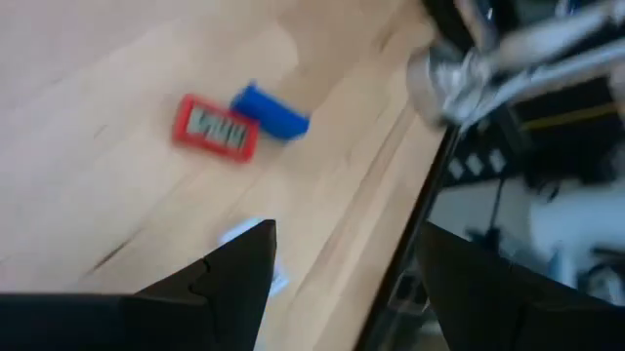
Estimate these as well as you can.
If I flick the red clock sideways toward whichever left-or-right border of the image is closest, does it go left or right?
left
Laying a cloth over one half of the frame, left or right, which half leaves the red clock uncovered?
right
